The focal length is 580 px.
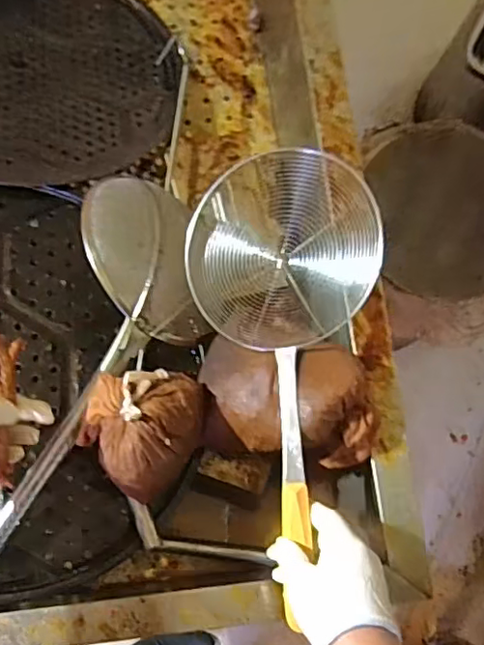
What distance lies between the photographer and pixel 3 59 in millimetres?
788

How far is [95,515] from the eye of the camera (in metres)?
0.567

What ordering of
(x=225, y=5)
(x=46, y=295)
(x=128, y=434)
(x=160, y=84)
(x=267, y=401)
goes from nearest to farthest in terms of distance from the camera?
1. (x=128, y=434)
2. (x=267, y=401)
3. (x=46, y=295)
4. (x=160, y=84)
5. (x=225, y=5)

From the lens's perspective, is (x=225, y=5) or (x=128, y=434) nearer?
(x=128, y=434)

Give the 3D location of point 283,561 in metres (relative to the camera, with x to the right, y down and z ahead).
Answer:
(0.037, 0.209, 0.482)

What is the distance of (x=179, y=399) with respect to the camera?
1.745 ft

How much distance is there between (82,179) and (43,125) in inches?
3.58

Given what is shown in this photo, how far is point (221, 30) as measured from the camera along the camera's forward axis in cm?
90.4

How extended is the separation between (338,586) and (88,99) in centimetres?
63.6

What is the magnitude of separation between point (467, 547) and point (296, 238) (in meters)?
1.073

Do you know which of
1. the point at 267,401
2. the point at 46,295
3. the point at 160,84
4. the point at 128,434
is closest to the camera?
the point at 128,434

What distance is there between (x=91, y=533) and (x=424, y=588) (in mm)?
338

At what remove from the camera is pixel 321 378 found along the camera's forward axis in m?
0.551

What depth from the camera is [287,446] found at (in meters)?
0.535

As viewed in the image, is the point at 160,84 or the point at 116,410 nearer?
the point at 116,410

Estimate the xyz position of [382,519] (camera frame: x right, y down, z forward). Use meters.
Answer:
(0.139, 0.203, 0.582)

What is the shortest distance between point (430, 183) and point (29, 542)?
0.991 meters

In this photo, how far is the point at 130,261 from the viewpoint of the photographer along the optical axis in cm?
58.0

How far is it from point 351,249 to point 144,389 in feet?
0.739

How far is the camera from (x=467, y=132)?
4.068 ft

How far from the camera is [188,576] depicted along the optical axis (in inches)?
25.51

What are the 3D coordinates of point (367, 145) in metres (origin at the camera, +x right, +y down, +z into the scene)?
(0.224, -0.310, 1.304)
